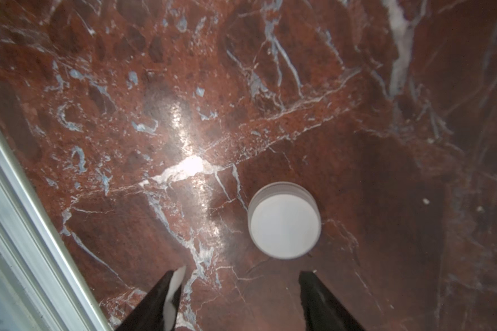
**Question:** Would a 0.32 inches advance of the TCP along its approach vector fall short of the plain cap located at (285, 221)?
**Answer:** Yes.

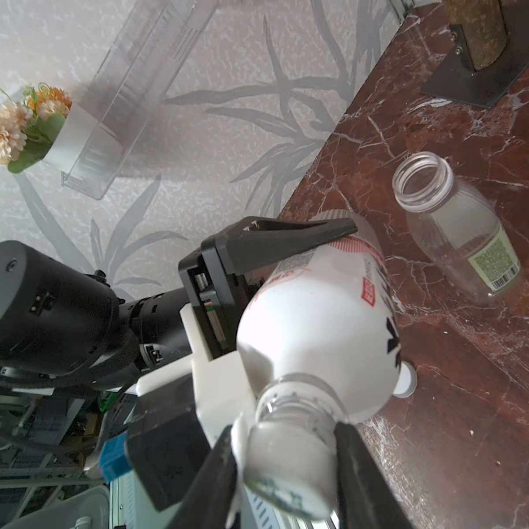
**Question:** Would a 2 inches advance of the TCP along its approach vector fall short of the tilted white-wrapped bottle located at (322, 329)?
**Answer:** No.

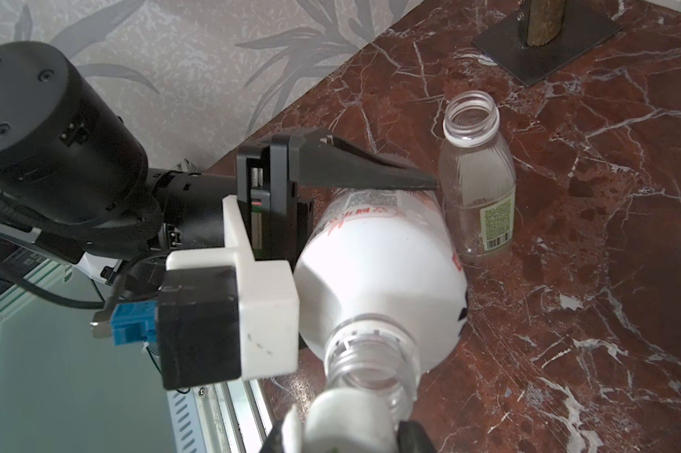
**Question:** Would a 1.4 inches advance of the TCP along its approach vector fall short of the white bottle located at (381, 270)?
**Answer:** Yes.

